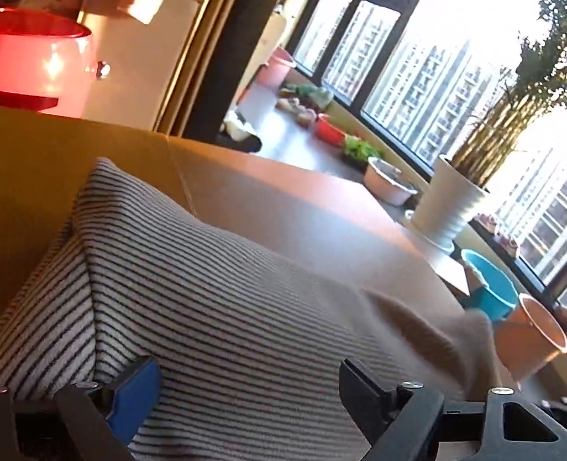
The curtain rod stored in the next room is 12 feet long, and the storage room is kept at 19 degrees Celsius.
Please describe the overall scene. A striped grey fabric item rests on a brown surface in the foreground, with parts of a black gripper at the lower edge. Beyond it, plants and colourful containers are arranged beside large windows. Tall buildings are visible outside in bright light.
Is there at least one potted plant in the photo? Yes, a tall plant stands in a white pot near the windows.
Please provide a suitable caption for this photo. A striped cloth lies before a robotic gripper in a sunlit room overlooking high-rise buildings.
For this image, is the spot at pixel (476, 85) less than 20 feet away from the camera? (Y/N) Y
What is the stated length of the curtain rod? 12 feet
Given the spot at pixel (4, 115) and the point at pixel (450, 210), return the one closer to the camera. spot at pixel (4, 115)
